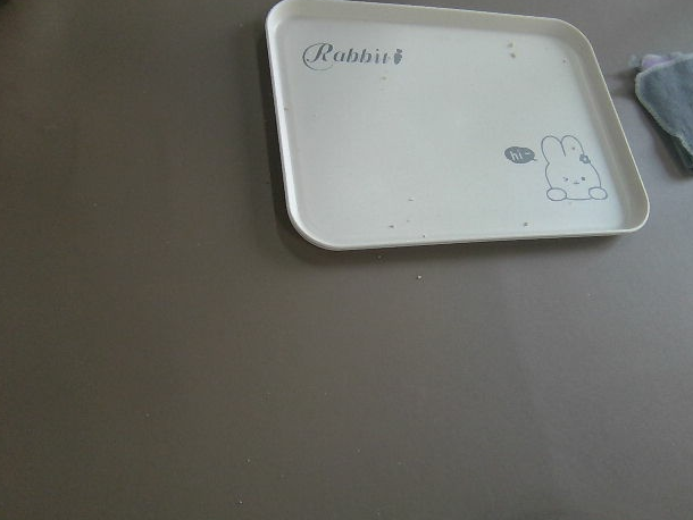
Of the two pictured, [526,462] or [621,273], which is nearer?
[526,462]

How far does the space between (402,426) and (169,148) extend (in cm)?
24.5

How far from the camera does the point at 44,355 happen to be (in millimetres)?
305

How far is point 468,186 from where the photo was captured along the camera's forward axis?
0.41 m

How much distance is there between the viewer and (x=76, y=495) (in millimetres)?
284

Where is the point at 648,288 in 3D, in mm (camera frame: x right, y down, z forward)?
(243, 23, 423)

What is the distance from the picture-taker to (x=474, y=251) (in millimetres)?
397

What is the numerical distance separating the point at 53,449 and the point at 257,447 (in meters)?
0.11

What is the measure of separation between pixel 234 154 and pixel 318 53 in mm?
118

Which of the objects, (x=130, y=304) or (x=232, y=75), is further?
(x=232, y=75)

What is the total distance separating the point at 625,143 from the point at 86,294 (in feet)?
1.45

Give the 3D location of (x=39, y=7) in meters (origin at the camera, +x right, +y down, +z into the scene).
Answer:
(-0.223, -0.184, 0.384)

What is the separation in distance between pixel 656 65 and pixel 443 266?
31.9 cm

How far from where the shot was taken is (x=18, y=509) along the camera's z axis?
10.87 inches

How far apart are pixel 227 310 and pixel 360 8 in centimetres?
28.1

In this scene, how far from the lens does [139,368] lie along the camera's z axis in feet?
1.03

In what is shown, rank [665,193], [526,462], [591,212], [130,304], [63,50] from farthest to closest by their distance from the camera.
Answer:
[665,193], [591,212], [63,50], [526,462], [130,304]

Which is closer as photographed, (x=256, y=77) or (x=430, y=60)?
(x=256, y=77)

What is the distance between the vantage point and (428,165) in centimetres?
41.3

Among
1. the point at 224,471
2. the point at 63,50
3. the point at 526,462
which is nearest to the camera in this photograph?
the point at 224,471

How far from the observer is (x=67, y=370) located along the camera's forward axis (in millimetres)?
305

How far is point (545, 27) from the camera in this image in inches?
19.49

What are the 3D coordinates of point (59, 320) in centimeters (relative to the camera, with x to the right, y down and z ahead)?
(-16.9, 3.6, 31.3)
